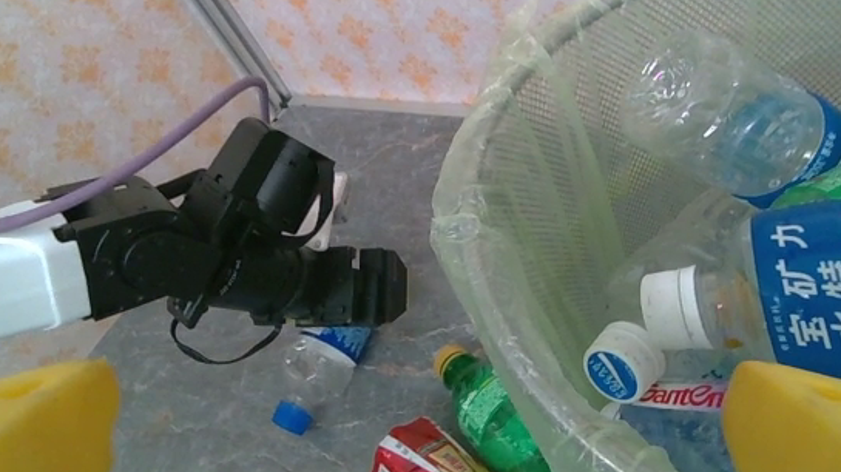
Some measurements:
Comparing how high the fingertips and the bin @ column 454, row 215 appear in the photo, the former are lower.
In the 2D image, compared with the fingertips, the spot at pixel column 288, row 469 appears lower.
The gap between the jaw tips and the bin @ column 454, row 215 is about 13.8 cm.
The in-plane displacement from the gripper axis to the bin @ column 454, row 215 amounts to 1.2 cm right and 4.6 cm down.
